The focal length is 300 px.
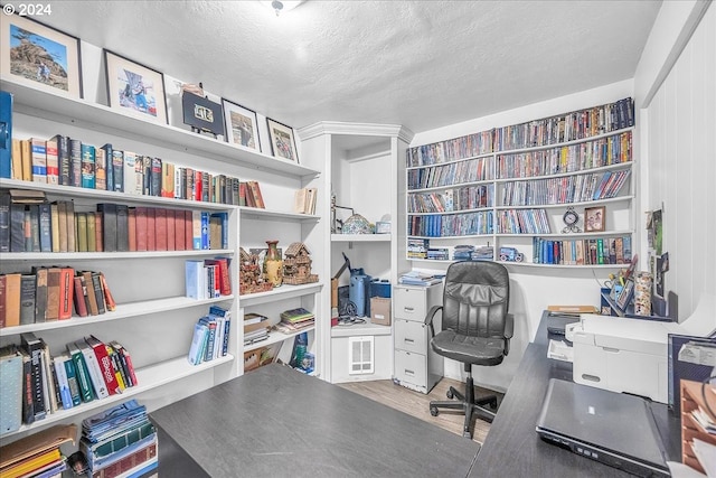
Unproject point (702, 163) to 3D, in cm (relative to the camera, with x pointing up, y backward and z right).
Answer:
(29, -115, 132)

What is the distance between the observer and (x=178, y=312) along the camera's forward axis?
2.18 m

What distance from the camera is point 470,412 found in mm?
2215

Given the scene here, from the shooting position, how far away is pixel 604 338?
1.07m

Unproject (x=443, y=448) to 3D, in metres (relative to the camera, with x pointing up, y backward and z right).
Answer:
(-0.60, -0.86, 0.25)

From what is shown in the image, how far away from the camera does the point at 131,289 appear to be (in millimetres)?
1953

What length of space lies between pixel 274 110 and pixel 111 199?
1.45 m

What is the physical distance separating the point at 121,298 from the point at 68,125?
3.47 feet

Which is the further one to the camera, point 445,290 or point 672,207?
point 445,290

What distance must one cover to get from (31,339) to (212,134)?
63.4 inches

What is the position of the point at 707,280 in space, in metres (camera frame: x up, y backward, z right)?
(-0.15, -1.09, 1.27)

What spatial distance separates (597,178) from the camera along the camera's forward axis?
7.36 ft

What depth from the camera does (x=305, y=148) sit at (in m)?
3.09

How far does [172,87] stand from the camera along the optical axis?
2.15 m

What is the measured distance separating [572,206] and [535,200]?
0.90 ft

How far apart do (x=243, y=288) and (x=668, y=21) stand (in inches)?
112

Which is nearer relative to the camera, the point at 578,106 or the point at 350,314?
the point at 578,106

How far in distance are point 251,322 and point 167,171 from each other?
50.3 inches

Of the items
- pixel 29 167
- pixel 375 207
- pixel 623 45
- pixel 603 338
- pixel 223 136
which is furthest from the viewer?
pixel 375 207

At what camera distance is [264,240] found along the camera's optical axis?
2793 mm

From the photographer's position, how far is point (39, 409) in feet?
4.61

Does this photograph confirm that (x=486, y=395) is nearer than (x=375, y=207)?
Yes

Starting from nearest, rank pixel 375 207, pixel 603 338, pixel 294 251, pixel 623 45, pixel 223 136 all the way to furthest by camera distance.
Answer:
pixel 603 338
pixel 623 45
pixel 223 136
pixel 294 251
pixel 375 207
